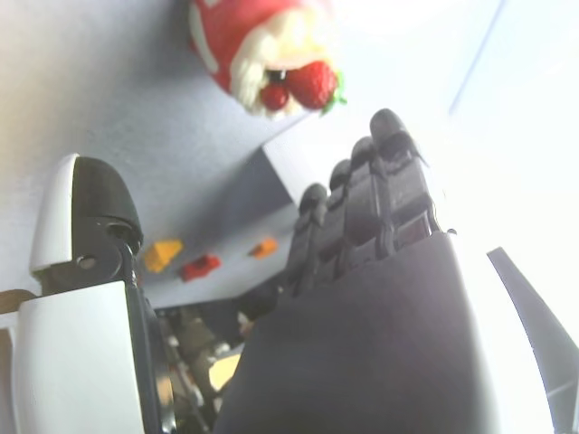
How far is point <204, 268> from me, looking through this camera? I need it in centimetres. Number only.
45.0

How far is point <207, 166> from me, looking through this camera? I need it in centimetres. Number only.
25.4

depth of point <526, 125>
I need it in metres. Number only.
0.338

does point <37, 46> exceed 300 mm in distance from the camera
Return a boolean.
False

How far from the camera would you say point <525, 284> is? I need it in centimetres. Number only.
53.3

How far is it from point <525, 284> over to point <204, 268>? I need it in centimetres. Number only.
55.5

